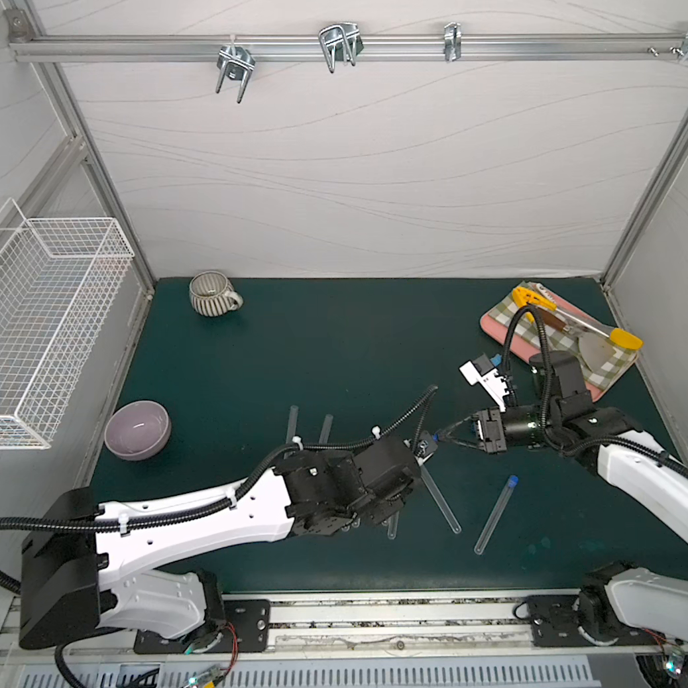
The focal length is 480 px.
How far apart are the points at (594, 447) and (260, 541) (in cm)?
40.3
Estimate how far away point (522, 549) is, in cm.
82.6
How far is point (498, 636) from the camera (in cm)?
74.2
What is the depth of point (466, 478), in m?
0.896
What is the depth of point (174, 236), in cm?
116.7
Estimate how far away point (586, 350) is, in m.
1.086
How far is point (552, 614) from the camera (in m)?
0.752
